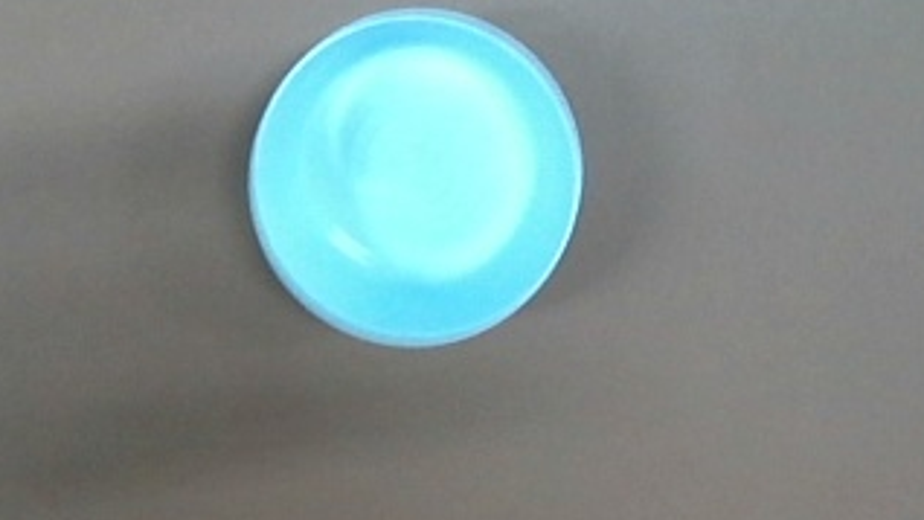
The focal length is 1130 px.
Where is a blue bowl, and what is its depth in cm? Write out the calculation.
Pixel: (414, 164)
Edge pixels: (415, 10), (415, 344)
Span in pixels = 344 - 10 = 334 px
Actual span ≈ 12.2 cm
Distance = focal length · actual span / span in pixels = 1130 · 12.2 / 334 = 41.3 cm
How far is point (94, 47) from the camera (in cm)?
42.9
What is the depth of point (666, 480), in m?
0.485
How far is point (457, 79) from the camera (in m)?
0.420
